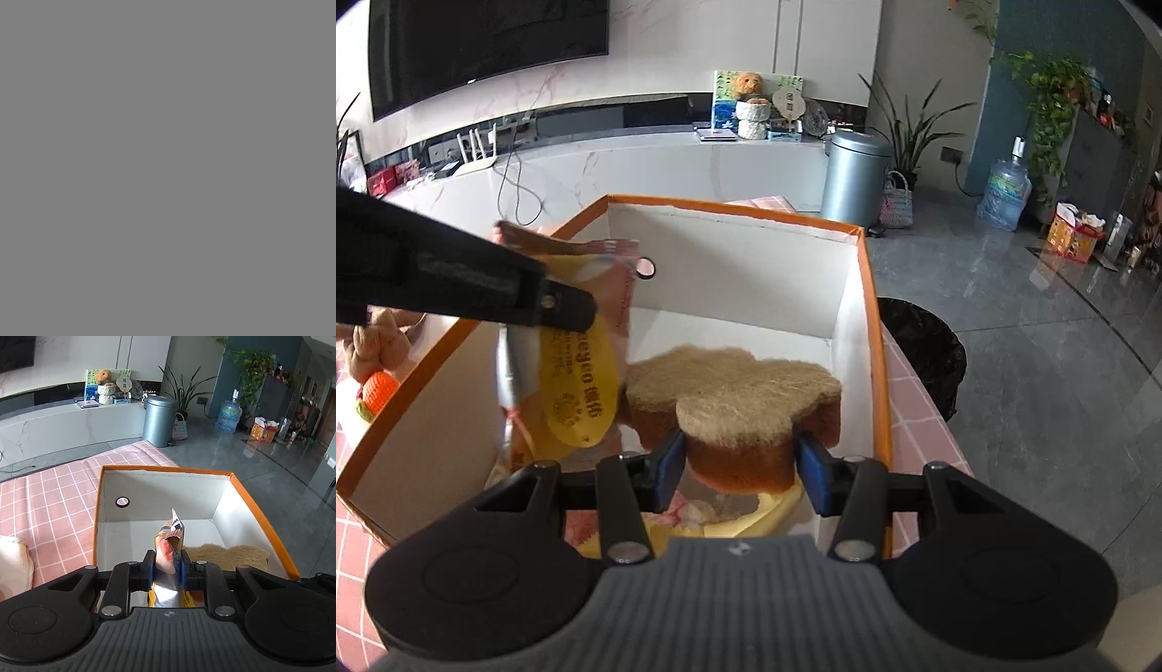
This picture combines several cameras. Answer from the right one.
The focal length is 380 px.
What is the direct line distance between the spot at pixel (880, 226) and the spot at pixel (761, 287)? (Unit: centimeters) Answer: The distance is about 141.6cm.
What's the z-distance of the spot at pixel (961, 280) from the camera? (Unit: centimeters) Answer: Depth: 130.4cm.
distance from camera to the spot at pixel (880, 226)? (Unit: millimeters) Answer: I'd estimate 1527mm.
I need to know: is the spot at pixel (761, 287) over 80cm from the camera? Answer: No.
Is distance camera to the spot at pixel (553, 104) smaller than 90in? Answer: Yes.
